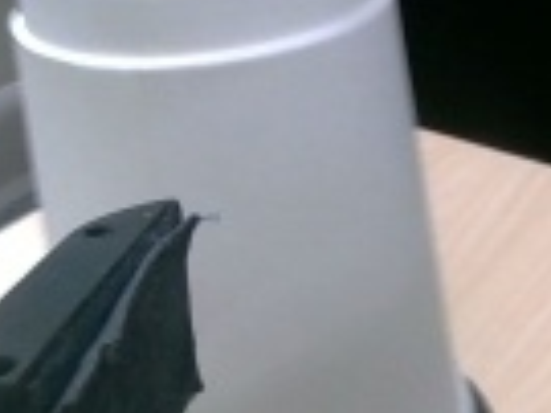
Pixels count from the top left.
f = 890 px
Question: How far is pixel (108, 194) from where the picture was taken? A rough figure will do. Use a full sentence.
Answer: Pixel (108, 194) has a depth from the camera of 14 cm.

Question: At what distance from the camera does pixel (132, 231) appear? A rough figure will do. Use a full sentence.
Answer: Pixel (132, 231) lies at roughly 9 cm from the camera.

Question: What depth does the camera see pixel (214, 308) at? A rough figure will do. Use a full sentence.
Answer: The depth at pixel (214, 308) is 15 cm.

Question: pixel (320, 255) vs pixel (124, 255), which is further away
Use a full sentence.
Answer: Between pixel (320, 255) and pixel (124, 255), the object deeper in the scene is pixel (320, 255).

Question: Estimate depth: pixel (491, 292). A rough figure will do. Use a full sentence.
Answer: Judging by eye, pixel (491, 292) is 45 cm from the camera.

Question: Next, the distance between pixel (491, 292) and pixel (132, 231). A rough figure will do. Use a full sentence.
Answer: Going straight from pixel (491, 292) to pixel (132, 231) covers 39 cm.

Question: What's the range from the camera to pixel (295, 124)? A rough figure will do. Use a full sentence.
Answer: Seen from the camera, pixel (295, 124) lies at a depth of 14 cm.

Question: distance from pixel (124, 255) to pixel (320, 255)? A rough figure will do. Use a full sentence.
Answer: In the real scene, pixel (124, 255) and pixel (320, 255) are separated by 6 cm, point to point.

